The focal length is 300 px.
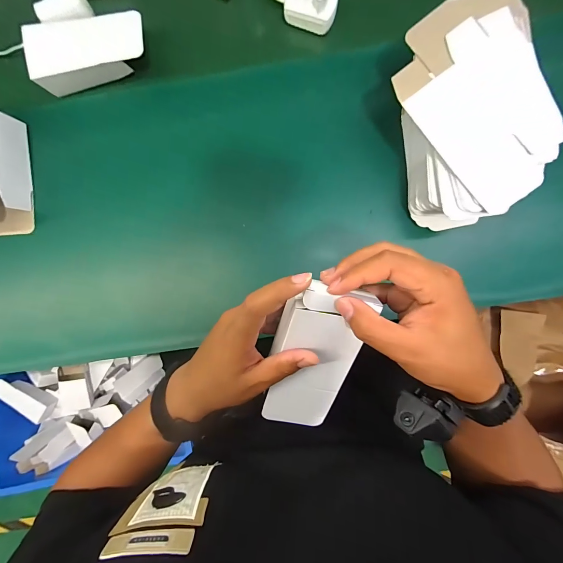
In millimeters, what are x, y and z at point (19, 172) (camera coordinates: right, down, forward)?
(-337, -140, 385)

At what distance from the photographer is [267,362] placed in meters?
0.24

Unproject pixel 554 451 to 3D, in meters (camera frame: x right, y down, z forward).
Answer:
(0.709, 0.440, 0.777)

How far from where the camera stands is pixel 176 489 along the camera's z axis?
257 millimetres

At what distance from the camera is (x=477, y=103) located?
29.2 centimetres

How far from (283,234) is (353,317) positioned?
25.2cm

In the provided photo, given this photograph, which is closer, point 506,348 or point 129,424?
point 129,424

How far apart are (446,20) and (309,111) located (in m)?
0.17

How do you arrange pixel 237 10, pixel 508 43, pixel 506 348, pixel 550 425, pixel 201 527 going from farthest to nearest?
pixel 550 425
pixel 506 348
pixel 237 10
pixel 508 43
pixel 201 527

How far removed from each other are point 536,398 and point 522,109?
3.287ft

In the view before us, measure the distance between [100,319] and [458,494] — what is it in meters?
0.43

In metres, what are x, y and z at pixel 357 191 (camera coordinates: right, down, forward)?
(0.103, -0.121, 0.403)

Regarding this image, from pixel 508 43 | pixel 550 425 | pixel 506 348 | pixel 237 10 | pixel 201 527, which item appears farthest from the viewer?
pixel 550 425

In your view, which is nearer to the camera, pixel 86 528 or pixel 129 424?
pixel 86 528

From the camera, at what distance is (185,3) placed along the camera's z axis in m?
0.40

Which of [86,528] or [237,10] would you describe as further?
[237,10]

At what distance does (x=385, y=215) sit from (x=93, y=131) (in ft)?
1.33

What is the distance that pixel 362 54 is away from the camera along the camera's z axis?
14.81 inches

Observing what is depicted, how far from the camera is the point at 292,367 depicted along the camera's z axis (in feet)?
0.76

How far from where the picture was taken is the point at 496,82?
0.946ft

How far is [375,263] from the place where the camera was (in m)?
0.20

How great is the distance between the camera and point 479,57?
0.29 metres

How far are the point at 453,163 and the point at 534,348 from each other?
75.2 centimetres
